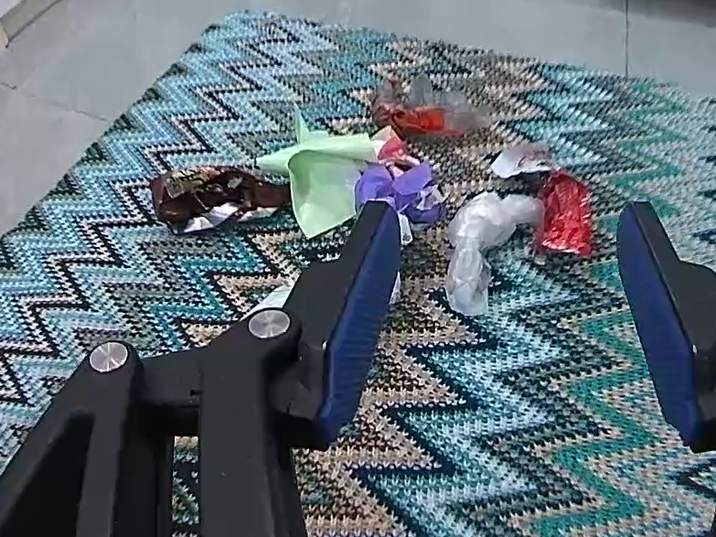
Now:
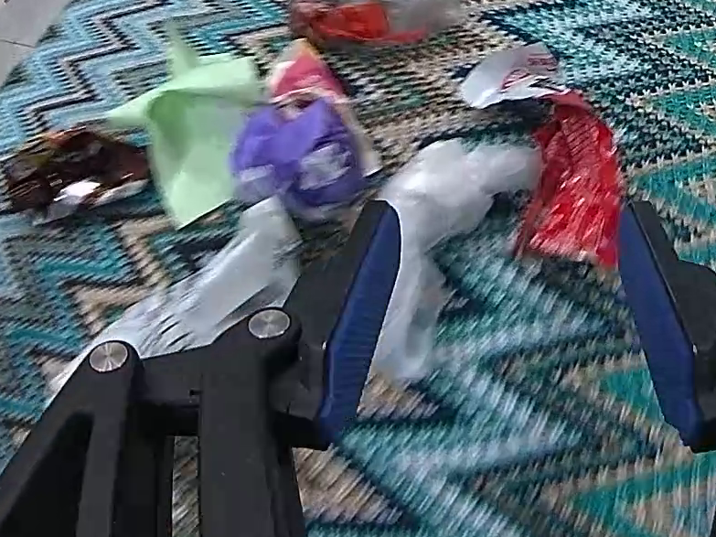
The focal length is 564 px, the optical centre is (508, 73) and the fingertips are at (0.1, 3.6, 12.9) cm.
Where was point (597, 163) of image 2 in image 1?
[576, 207]
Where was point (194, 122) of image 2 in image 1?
[316, 174]
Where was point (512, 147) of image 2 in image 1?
[526, 198]
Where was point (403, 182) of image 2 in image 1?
[468, 211]
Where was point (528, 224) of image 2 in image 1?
[537, 240]
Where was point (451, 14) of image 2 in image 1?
[481, 119]
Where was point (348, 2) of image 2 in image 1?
[419, 106]
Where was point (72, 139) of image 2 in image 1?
[220, 174]
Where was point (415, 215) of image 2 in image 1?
[478, 227]
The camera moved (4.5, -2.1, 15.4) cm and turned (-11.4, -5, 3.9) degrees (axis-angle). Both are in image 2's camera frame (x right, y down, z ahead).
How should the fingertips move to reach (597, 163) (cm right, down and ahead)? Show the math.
Same point in image 1: (576, 207)
Lens distortion: small
With the camera's turn undone = (576, 207) rotated by (11.4, 5, -3.9) degrees = (629, 87)
Disparity in y = 87 - 163 = -76 px
Pixels from centre = 87 - 73 = 14 px
Depth = (focal length * move down - pixels from centre * move ahead) / disparity = (564 * (-2.1) - 14 * 15.4) / (-76) = (-1184.4 - 215.6) / (-76) = -1400 / (-76) = 18.4 cm
Right of the camera = (x - centre x) * depth / focal length = (597 - 508) * 18.4 / 564 = 2.9 cm
Down from the camera = (y - centre y) * depth / focal length = (163 - 73) * 18.4 / 564 = 2.9 cm
From the fingertips = (right, down, depth) - fingertips = (2.9, 2.9, 18.4) - (0.1, 3.6, 12.9) = (2.8, -0.7, 5.5) cm
Between the fingers? no
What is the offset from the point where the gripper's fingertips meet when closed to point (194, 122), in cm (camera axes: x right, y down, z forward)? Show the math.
Same point in image 1: (316, 174)
Lens distortion: too large to triangulate
Estimated depth ~ 21.7 cm
Right of the camera ~ -13.7 cm
Down from the camera ~ 2.1 cm
From the fingertips = (right, down, depth) - fingertips = (-13.7, 2.1, 21.7) - (0.1, 3.6, 12.9) = (-13.8, -1.5, 8.8) cm
Between the fingers? no
